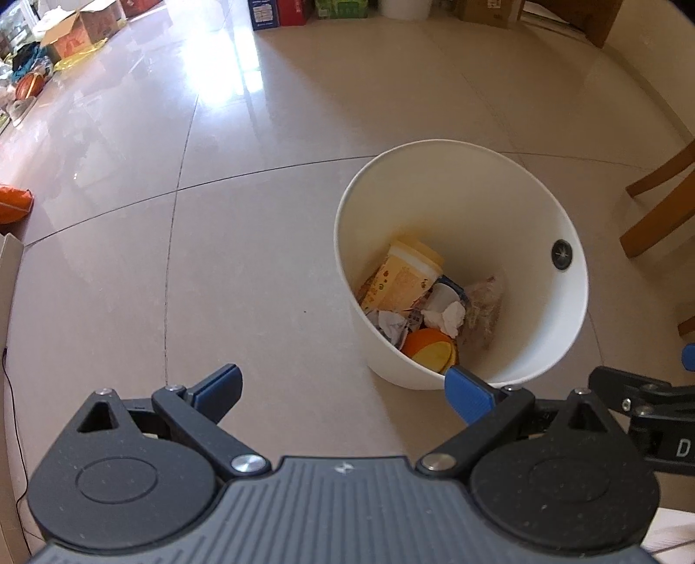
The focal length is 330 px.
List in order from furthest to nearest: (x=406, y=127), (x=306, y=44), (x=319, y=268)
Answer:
(x=306, y=44) → (x=406, y=127) → (x=319, y=268)

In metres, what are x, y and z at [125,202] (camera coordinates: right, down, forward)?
(-0.535, -0.237, 0.647)

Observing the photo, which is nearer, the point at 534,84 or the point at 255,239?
the point at 255,239

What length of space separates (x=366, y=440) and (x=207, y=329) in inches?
13.15

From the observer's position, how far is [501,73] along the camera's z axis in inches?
31.18

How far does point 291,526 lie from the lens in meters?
0.046

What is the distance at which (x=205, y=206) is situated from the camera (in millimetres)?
628

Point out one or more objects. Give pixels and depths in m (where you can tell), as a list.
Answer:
- white round bin (469,182)
- orange lid (429,349)
- yellow cup (401,277): 0.388 m

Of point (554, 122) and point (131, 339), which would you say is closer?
point (131, 339)

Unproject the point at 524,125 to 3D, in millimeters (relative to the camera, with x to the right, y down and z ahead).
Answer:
(506, -483, 705)

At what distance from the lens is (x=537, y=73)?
0.816m

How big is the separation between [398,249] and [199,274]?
0.392 m

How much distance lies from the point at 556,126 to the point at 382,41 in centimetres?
62.8

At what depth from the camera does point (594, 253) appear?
0.579 metres

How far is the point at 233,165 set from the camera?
661mm

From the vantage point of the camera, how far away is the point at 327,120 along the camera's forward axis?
2.293ft

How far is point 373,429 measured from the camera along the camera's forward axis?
0.487m

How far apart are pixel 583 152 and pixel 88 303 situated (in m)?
1.356
